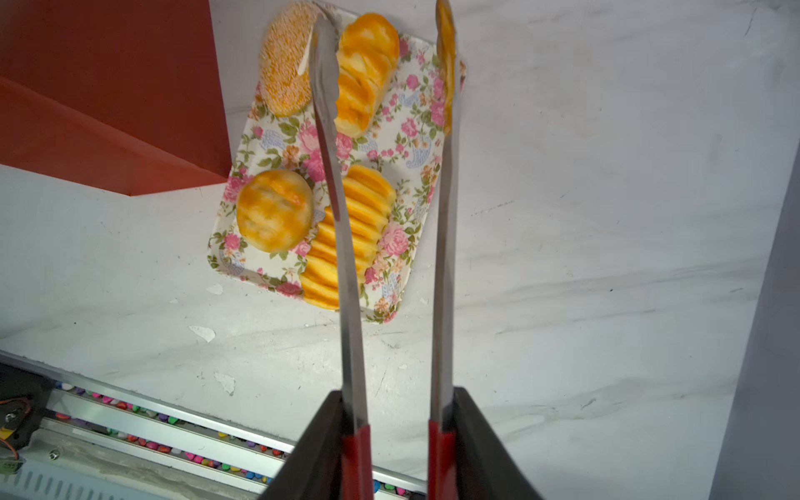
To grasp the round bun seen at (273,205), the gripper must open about 2.8 inches.
